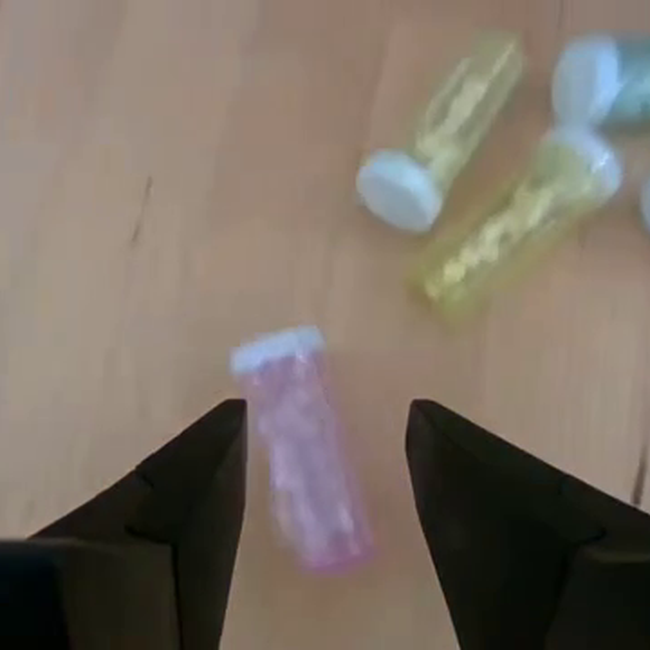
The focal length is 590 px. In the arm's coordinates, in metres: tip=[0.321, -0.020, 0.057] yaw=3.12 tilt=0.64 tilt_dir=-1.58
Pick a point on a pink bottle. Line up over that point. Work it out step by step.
Pink bottle: at (306, 450)
Spot straight below the gripper: (313, 456)
Error right in the picture ≈ -0.002 m
Error up in the picture ≈ 0.001 m
Picture right, in the arm's axes = (cos(yaw), sin(yaw)) = (cos(3.12), sin(3.12)) = (-1.000, 0.022)
Picture up, in the arm's axes = (-sin(yaw), cos(yaw)) = (-0.022, -1.000)
Move = error right × picture right + error up × picture up = -0.002 × (-1.000, 0.022) + 0.001 × (-0.022, -1.000) = (0.002, -0.001) m
New position = tip + move = (0.321, -0.020) + (0.002, -0.001) = (0.323, -0.021) m
Distance to move = √(0.002² + (-0.001)²) = 0.002 m
Lined up already (within 0.02 m)? 0.002 < 0.02, so yes
